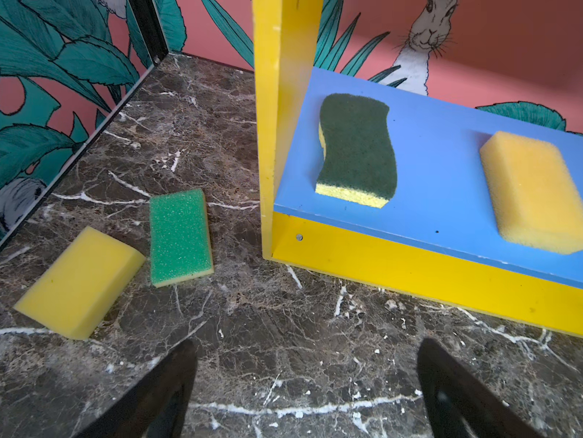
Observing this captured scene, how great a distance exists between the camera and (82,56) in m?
0.417

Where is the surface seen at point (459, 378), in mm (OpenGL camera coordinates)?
(49, -43, -70)

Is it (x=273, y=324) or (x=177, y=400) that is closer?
(x=177, y=400)

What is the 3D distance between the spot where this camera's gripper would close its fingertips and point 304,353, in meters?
0.227

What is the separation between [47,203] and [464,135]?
0.550 meters

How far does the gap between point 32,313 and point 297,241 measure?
0.291m

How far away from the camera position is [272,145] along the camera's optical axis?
0.156 meters

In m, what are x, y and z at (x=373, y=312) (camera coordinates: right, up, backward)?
(0.110, -0.116, -0.324)

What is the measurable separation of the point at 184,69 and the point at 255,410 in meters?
0.558

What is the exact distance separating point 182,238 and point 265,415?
0.703 ft

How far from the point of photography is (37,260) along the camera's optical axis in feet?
1.059

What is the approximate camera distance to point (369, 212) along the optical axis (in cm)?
22.2

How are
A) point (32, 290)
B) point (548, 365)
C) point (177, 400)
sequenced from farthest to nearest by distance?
point (548, 365) > point (32, 290) > point (177, 400)

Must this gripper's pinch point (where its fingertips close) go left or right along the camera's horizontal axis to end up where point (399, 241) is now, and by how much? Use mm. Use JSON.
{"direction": "right", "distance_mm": 95}

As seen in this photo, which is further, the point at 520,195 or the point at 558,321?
the point at 558,321

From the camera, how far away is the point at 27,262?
32.0 centimetres

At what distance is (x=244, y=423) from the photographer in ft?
0.873

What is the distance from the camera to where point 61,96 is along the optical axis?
402mm

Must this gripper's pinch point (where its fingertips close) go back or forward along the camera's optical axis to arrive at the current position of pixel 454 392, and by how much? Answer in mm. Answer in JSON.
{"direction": "back", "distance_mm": 25}

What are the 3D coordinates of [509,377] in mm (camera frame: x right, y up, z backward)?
(277, -187, -301)

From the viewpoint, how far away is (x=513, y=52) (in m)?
0.406

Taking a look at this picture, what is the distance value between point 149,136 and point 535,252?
53.0 centimetres

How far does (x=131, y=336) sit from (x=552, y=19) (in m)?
0.735

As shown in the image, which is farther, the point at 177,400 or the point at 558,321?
the point at 558,321

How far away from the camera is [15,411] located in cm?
25.9

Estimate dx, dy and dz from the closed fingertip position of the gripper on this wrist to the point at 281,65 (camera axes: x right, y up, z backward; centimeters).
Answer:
(-0.9, 11.8, -2.2)

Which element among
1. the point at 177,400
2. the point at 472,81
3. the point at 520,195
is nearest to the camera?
the point at 177,400
